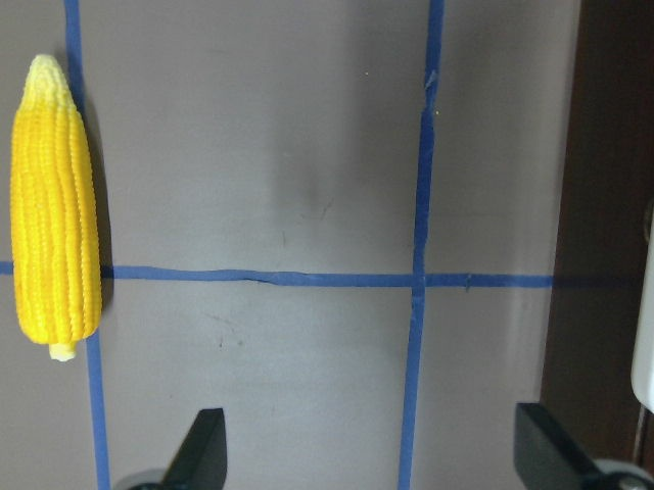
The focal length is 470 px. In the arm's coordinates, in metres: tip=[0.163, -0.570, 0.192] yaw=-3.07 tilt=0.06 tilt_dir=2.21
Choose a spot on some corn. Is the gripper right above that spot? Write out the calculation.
Corn: at (53, 198)
Where the gripper would land: (339, 280)
Gap right in the image ~ -0.180 m
Gap up in the image ~ 0.068 m
Image right, in the arm's axes = (cos(yaw), sin(yaw)) = (cos(-3.07), sin(-3.07)) = (-0.997, -0.072)
Image up, in the arm's axes = (-sin(yaw), cos(yaw)) = (0.072, -0.997)
Move = gap right * image right + gap up * image up = -0.180 * (-0.997, -0.072) + 0.068 * (0.072, -0.997) = (0.184, -0.055) m
Goal = tip + move = (0.163, -0.570) + (0.184, -0.055) = (0.347, -0.625) m
Length of the move = sqrt(0.184**2 + (-0.055)**2) = 0.192 m
Lined up (within 0.02 m)? 0.192 >= 0.02, so no
